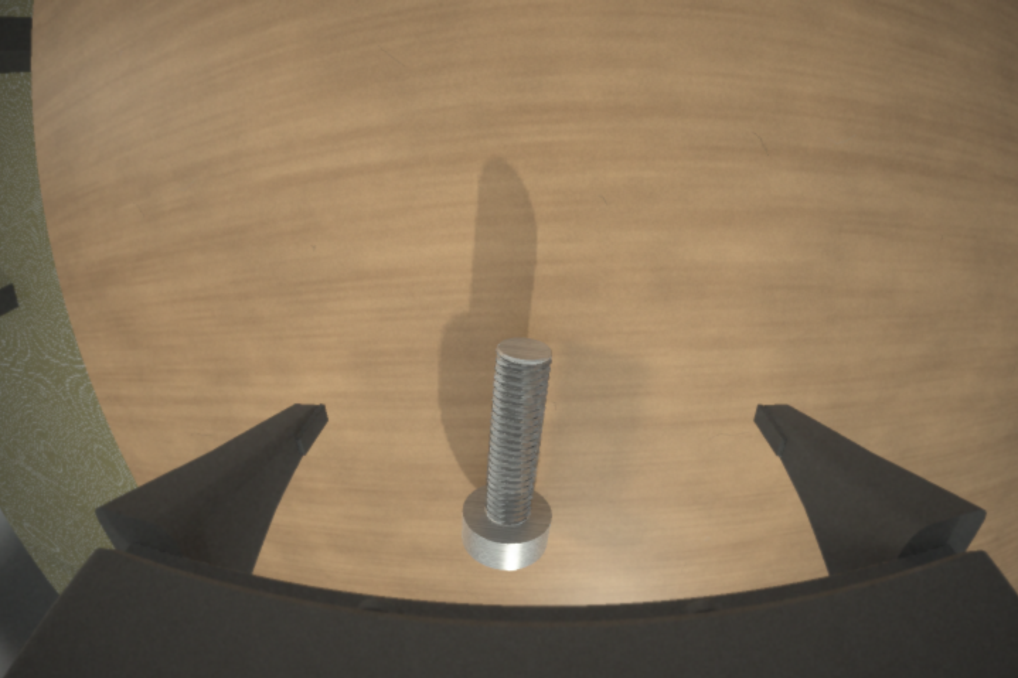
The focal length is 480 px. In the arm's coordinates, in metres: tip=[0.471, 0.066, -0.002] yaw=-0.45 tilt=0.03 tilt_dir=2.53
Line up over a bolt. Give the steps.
Bolt: pixel (511, 463)
Going straight down, the gripper lands at: (547, 296)
Offset right in the picture: about -0.012 m
Offset up in the picture: about -0.055 m
Picture right, in the arm's axes = (cos(yaw), sin(yaw)) = (cos(-0.45), sin(-0.45)) = (0.900, -0.435)
Picture up, in the arm's axes = (-sin(yaw), cos(yaw)) = (0.435, 0.900)
Move = offset right * picture right + offset up * picture up = -0.012 * (0.900, -0.435) + (-0.055) * (0.435, 0.900) = (-0.035, -0.044) m
New position = tip + move = (0.471, 0.066) + (-0.035, -0.044) = (0.436, 0.022) m
Distance to move = sqrt((-0.035)^2 + (-0.044)^2) = 0.056 m
Lined up to begin with (within 0.02 m)? 0.056 >= 0.02, so no
